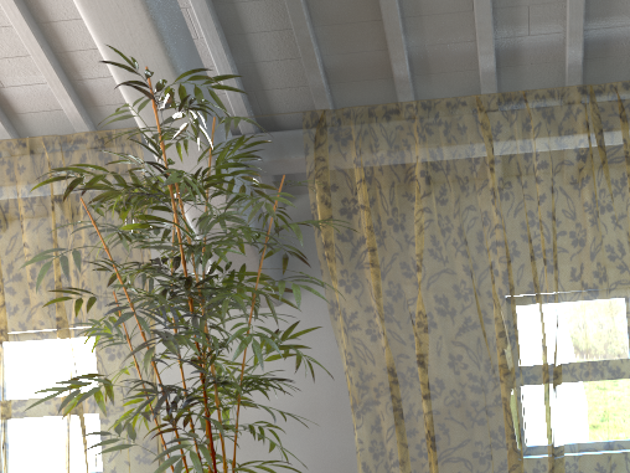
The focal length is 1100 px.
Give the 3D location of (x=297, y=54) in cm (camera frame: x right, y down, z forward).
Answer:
(-8, -89, 551)

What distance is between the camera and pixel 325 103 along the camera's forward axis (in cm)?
571

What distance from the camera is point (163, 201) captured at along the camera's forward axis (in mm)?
4384

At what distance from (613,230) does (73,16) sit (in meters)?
7.19

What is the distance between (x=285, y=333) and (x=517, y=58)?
1999 mm

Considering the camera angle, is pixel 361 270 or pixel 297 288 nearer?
pixel 297 288

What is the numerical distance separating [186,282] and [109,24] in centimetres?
110

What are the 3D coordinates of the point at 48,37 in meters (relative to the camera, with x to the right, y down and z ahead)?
(-1.27, -0.94, 5.48)

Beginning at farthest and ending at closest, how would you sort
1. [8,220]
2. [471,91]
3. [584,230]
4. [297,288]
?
[8,220] > [584,230] > [471,91] > [297,288]

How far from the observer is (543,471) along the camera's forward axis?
10.3 meters

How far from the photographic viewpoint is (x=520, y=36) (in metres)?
5.35

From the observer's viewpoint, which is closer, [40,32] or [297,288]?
[297,288]

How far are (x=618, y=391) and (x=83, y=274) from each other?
5779mm

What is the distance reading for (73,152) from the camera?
13386 millimetres

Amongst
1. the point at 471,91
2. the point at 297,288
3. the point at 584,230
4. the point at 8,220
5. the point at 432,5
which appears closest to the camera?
the point at 297,288

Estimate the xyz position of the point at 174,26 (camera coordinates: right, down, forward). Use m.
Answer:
(-0.58, -0.87, 4.73)

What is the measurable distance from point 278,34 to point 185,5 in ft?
1.50

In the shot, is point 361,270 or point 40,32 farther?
point 361,270

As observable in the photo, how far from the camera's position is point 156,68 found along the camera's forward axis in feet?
15.6

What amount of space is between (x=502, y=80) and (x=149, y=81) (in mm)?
2035

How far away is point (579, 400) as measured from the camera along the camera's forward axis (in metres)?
10.5

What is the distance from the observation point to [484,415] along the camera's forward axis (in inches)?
436

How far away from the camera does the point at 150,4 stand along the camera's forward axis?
4.48 metres
